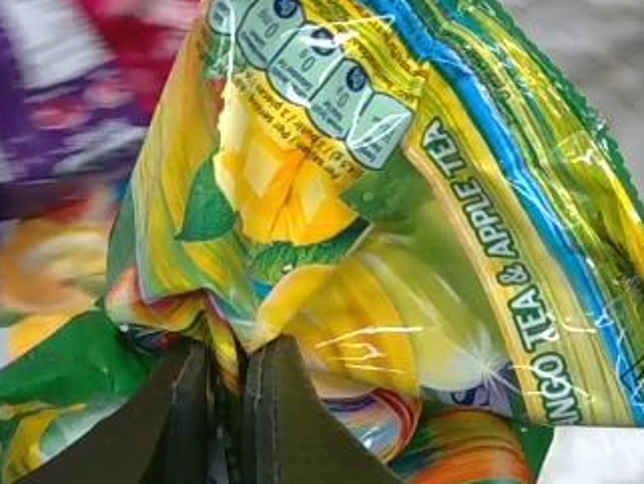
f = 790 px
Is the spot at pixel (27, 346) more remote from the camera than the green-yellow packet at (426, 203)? yes
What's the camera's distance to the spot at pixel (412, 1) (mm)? 127 mm
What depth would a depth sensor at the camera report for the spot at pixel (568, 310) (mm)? 138 mm
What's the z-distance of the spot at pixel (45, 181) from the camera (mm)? 289 mm
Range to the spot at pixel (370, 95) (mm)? 127 mm
